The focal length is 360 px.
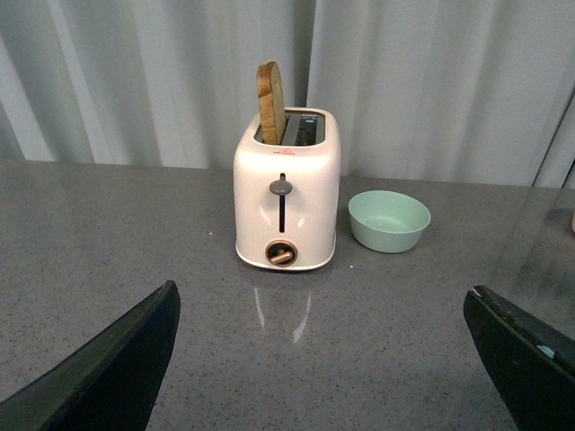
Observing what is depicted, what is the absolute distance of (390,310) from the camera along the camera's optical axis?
0.42 meters

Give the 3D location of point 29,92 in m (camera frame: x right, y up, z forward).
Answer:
(-0.499, 0.247, 0.687)

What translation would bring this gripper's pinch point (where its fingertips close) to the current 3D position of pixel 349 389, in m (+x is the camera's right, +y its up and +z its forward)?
(0.049, -0.136, 0.231)

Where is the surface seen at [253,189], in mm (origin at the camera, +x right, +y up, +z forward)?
(-37, 35, 403)

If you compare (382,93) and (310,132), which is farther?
(382,93)

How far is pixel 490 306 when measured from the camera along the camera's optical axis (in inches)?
3.49

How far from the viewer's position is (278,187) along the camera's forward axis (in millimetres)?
376

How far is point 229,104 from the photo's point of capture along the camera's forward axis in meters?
0.68

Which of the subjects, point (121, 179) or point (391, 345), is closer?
point (391, 345)

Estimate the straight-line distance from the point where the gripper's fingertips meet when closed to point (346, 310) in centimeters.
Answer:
33.3

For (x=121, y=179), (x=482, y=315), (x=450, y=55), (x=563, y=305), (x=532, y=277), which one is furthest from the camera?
(x=121, y=179)

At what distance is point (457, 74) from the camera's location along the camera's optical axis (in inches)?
24.34

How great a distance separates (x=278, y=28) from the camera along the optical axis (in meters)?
0.58

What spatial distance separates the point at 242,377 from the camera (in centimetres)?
34.1

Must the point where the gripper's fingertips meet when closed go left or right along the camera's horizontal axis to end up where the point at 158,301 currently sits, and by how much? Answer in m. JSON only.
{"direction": "left", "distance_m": 0.040}

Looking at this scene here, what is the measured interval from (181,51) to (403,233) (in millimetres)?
481

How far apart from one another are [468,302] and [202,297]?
37.2 cm

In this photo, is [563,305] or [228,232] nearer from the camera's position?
[563,305]

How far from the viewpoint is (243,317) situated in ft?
1.33

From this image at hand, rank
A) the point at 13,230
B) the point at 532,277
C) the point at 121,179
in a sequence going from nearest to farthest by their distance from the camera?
the point at 532,277 < the point at 13,230 < the point at 121,179

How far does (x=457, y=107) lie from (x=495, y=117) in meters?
0.07

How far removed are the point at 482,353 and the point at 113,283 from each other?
45.3cm

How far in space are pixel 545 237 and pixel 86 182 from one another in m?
0.82

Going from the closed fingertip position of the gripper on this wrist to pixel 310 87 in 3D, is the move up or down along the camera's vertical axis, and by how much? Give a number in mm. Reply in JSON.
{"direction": "up", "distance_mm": 251}

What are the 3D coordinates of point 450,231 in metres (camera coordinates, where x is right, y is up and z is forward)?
(0.261, -0.017, 0.570)

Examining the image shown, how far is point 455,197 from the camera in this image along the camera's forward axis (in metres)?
0.68

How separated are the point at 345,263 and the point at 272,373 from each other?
19.6cm
